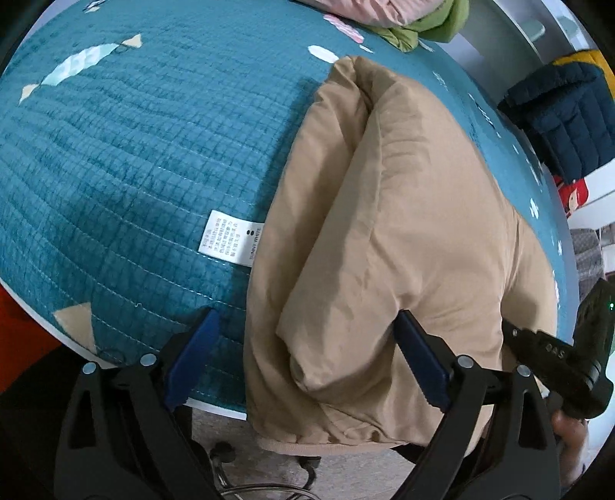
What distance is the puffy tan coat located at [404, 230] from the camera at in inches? 4.3 in
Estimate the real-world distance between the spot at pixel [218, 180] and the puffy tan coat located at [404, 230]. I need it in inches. 4.2 in
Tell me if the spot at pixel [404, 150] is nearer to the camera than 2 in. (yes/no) no
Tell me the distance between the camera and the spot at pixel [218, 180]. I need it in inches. 5.2 in
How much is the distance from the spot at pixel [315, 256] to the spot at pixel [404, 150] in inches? 3.1 in
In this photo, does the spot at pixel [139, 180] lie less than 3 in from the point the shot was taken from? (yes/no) no
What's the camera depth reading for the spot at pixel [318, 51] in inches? 8.6 in
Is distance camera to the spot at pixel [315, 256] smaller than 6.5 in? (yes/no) yes
